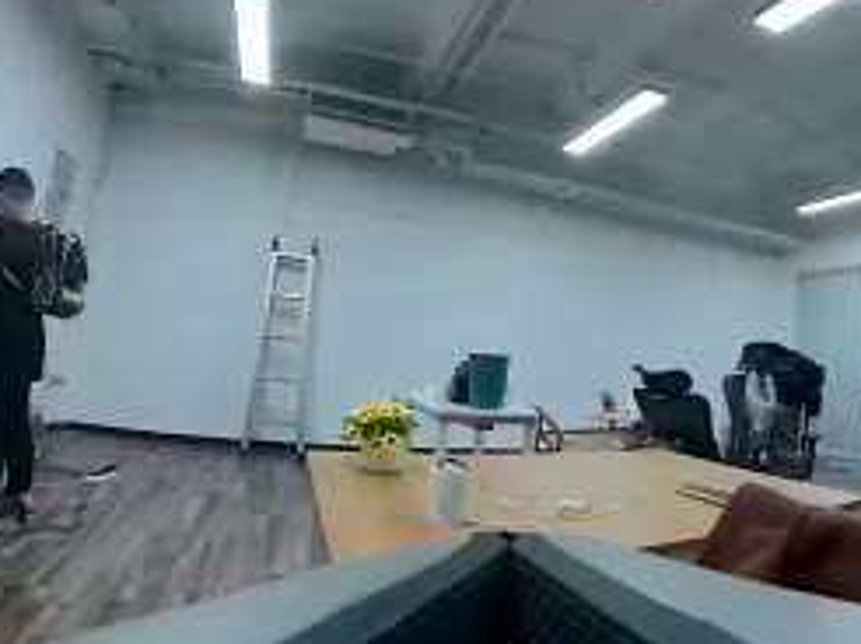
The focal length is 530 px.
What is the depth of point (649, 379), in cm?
273.4
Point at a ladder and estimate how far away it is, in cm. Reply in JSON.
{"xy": [292, 274], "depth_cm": 454.6}
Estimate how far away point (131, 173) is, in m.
4.119
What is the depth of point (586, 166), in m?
5.446
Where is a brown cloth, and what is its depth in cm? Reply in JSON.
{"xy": [775, 544], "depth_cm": 16.8}
